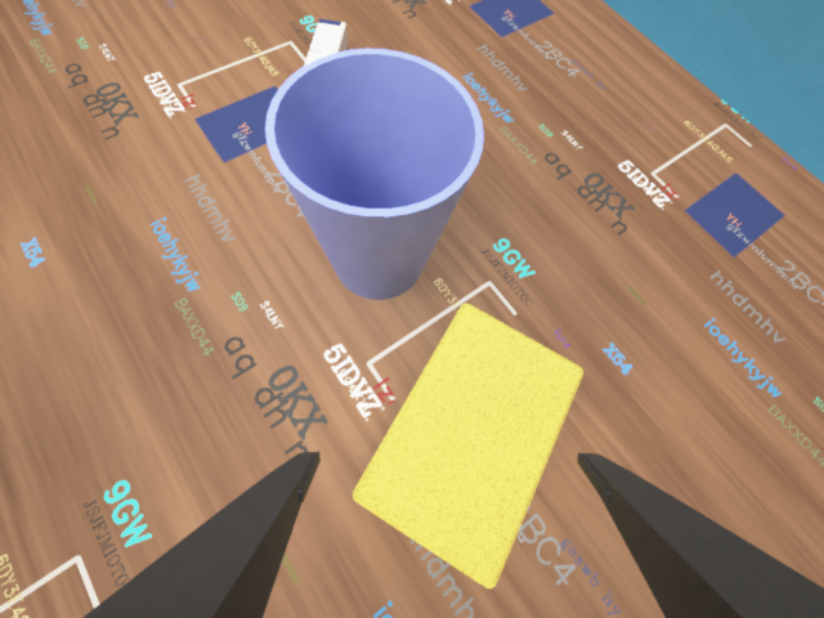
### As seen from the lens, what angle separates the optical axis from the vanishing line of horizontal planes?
Approximately 69°

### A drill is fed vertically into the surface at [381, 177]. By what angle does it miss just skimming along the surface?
Approximately 7°

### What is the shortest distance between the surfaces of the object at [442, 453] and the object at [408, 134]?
Approximately 2.9 cm

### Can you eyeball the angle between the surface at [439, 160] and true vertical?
Approximately 7°

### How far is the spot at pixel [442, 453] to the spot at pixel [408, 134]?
Approximately 14.4 cm

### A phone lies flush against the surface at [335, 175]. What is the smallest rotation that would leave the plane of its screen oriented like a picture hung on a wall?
Approximately 7°

